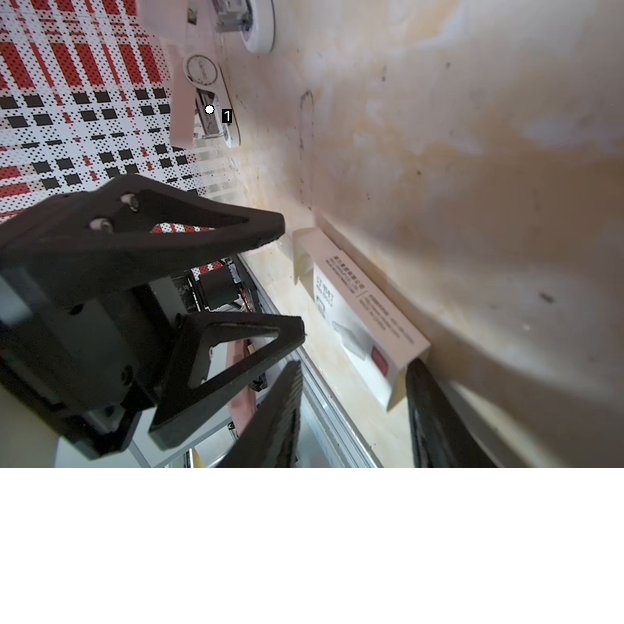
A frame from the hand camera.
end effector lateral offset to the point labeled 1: 0.11m to the left.
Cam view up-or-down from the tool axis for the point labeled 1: Up.
